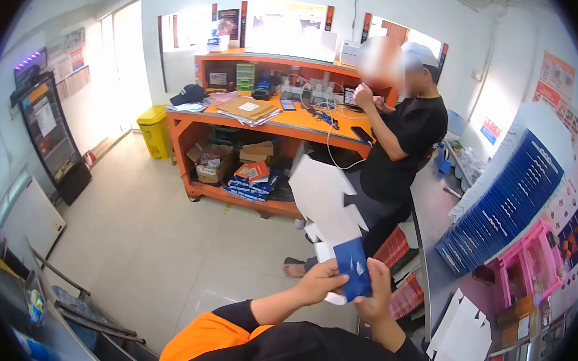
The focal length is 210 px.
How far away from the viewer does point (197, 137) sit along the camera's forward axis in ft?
5.413

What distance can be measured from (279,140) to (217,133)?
2.118 ft

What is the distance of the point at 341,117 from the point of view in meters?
1.224

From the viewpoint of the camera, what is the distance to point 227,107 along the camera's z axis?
1168 millimetres

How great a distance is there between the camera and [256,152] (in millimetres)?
1834

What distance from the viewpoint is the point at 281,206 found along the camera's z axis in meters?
1.691

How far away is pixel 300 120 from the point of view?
116.6 cm

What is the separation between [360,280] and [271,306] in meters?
0.166

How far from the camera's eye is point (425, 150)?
76.6 cm

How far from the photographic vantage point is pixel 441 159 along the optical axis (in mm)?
1036

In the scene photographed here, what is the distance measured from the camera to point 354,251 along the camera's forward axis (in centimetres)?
32.8

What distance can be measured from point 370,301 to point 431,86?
943mm

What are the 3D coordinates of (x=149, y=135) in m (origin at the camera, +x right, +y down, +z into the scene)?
(-1.687, -0.546, 2.033)

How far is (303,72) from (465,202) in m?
1.392

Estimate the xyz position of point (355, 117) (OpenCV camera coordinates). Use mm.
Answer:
(429, -404, 1233)

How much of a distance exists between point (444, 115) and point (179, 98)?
1.587 meters

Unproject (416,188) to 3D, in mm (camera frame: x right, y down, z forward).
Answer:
(598, 37, 833)

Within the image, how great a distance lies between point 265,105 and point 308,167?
0.968 meters
